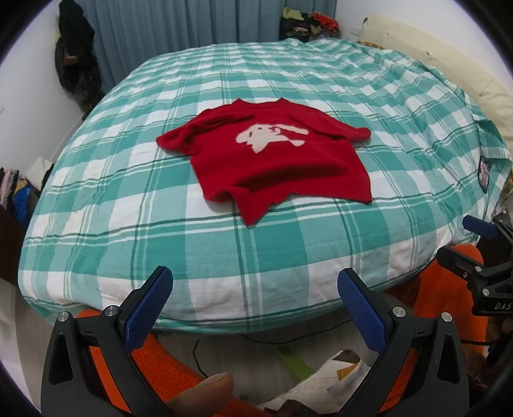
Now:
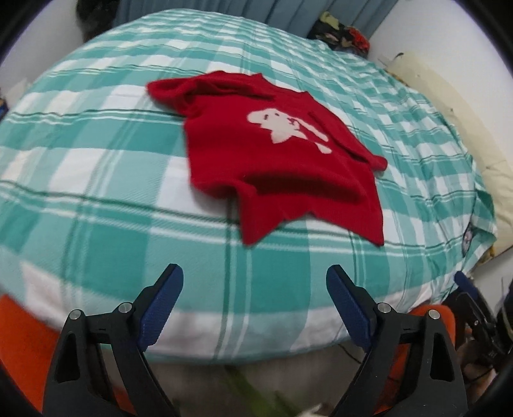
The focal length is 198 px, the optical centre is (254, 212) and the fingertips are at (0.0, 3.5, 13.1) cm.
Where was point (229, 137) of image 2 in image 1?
[223, 160]
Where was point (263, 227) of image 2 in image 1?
[258, 212]
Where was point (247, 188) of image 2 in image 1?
[240, 190]
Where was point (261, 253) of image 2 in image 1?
[260, 229]
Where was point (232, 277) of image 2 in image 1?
[242, 249]
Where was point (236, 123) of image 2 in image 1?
[228, 147]
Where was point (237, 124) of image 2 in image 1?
[229, 147]
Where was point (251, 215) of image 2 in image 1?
[247, 207]
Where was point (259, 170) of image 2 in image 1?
[245, 176]
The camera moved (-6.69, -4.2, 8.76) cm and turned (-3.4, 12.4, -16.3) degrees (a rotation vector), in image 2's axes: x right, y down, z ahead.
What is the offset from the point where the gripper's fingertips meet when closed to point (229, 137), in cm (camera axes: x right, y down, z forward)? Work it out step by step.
Same point in image 1: (223, 160)
Lens distortion: small
Corrected for the turn = (223, 160) rotated by (3.4, -12.4, 16.3) degrees = (196, 131)
Disparity in x = 196 - 229 = -33 px
Pixels from centre = 196 - 254 = -58 px
Depth = (focal length * move right - pixels from centre * move ahead) / disparity = (198 * (-6.69) - (-58) * 8.76) / (-33) = (-1324.62 - (-508.08)) / (-33) = -816.54 / (-33) = 24.7 cm
Right of the camera ≈ -3.2 cm
Down from the camera ≈ -9.8 cm
From the fingertips = (right, down, depth) - fingertips = (-3.2, -9.8, 24.7) - (0.0, 3.5, 13.1) = (-3.2, -13.3, 11.6) cm
Between the fingers? no
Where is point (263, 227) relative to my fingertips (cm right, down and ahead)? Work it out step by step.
Same point in image 1: (258, 212)
Lens distortion: small
Corrected for the turn = (258, 212) rotated by (3.4, -12.4, 16.3) degrees = (217, 195)
Disparity in x = 217 - 263 = -46 px
Pixels from centre = 217 - 254 = -37 px
Depth = (focal length * move right - pixels from centre * move ahead) / disparity = (198 * (-6.69) - (-37) * 8.76) / (-46) = (-1324.62 - (-324.12)) / (-46) = -1000.5 / (-46) = 21.8 cm
Right of the camera = (x - centre x) * depth / focal length = (263 - 254) * 21.8 / 198 = 1.0 cm
Down from the camera = (y - centre y) * depth / focal length = (227 - 212) * 21.8 / 198 = 1.7 cm
From the fingertips = (right, down, depth) - fingertips = (1.0, 1.7, 21.8) - (0.0, 3.5, 13.1) = (1.0, -1.8, 8.7) cm
Between the fingers? no
